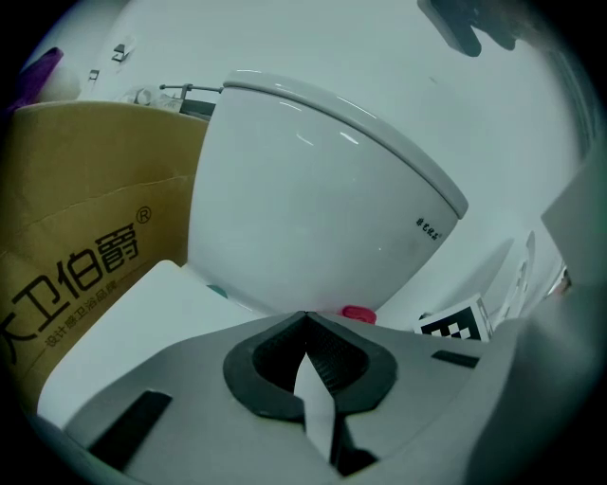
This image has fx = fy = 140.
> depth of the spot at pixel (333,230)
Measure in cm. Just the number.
16.1
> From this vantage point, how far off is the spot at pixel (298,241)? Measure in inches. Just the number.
6.9
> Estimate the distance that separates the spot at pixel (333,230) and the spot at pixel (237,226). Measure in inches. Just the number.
4.9
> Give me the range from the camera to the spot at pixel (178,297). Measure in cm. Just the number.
15.8
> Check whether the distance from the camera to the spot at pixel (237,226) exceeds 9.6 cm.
yes
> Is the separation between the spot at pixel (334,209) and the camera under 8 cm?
no
